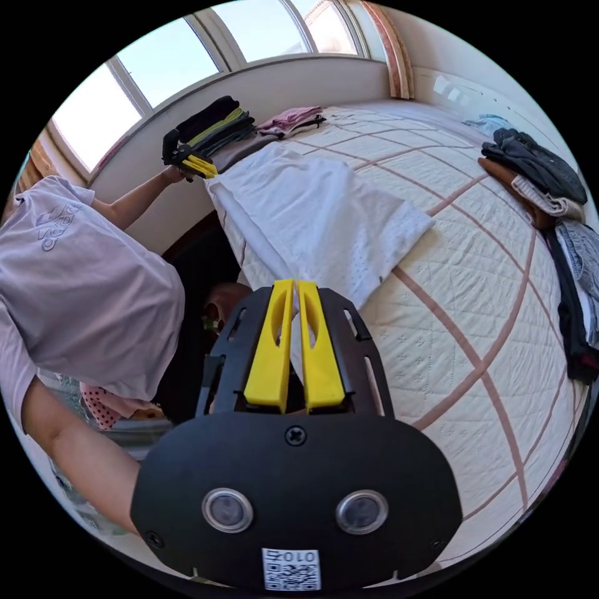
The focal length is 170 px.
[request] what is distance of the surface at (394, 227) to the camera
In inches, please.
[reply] 7.3 in.
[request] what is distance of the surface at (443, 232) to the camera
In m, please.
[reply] 0.180 m.
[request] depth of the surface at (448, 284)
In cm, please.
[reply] 15.5 cm.
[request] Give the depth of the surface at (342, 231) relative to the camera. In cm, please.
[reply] 20.1 cm.
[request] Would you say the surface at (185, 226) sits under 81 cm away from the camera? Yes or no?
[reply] No.
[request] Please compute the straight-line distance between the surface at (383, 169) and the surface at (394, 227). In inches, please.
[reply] 8.0 in.
